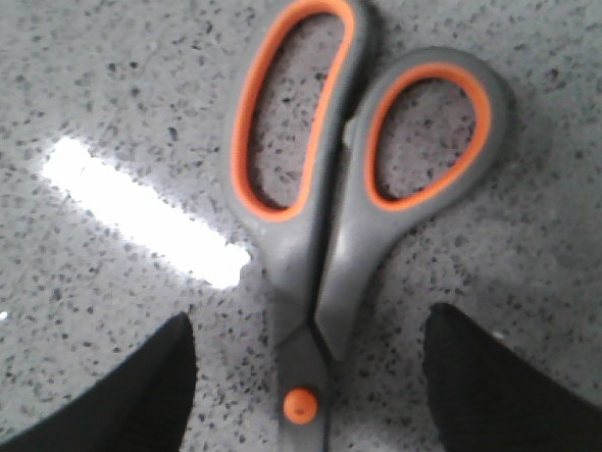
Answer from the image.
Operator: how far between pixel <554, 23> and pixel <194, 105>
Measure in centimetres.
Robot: 11.0
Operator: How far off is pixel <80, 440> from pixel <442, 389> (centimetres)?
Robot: 6.9
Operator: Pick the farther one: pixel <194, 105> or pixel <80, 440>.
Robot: pixel <194, 105>
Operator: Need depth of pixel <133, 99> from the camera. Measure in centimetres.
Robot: 15.7
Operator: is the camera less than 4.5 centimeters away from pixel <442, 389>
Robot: No.
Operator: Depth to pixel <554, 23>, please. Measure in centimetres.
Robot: 14.4
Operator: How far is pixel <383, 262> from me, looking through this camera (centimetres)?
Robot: 15.2
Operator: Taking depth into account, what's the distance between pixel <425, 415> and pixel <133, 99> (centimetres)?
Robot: 13.3
